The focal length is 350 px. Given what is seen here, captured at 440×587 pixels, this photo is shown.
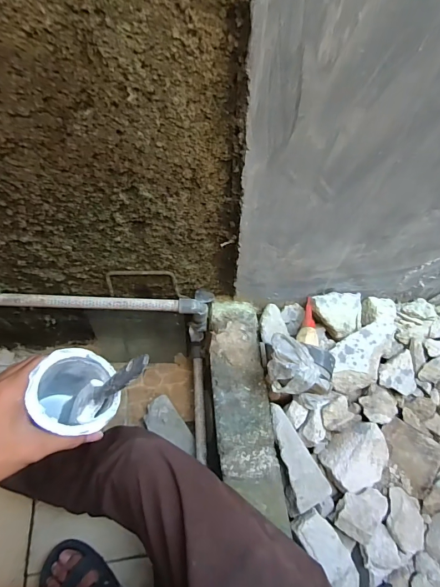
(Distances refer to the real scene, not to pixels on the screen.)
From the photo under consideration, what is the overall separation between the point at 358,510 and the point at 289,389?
0.235m

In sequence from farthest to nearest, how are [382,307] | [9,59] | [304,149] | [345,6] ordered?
[382,307] → [304,149] → [9,59] → [345,6]

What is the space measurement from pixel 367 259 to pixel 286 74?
0.392 metres

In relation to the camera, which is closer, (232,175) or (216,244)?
(232,175)

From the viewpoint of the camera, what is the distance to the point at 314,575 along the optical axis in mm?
490

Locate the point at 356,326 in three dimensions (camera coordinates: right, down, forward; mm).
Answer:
(298, 74, 752)

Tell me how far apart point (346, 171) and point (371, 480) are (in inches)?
21.35

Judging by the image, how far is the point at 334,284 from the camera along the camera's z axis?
736 mm

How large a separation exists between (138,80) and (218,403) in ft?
1.709

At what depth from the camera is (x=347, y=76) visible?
1.233 ft

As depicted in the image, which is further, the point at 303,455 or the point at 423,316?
the point at 423,316

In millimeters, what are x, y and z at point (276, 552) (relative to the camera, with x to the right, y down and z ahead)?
(82, 375, 488)

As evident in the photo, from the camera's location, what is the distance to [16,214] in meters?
0.531

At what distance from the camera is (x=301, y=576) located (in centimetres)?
47.5

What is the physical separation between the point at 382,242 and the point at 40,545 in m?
0.896

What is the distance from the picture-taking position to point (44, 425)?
0.360 m

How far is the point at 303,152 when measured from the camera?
0.455m

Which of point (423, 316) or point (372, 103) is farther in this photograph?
point (423, 316)

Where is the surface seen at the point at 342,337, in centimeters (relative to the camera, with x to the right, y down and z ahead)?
(26.6, 9.7, 74.7)

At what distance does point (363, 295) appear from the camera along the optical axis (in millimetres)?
794

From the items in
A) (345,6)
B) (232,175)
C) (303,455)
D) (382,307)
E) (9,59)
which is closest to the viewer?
(345,6)

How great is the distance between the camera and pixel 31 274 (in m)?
0.649

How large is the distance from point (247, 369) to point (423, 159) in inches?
18.02
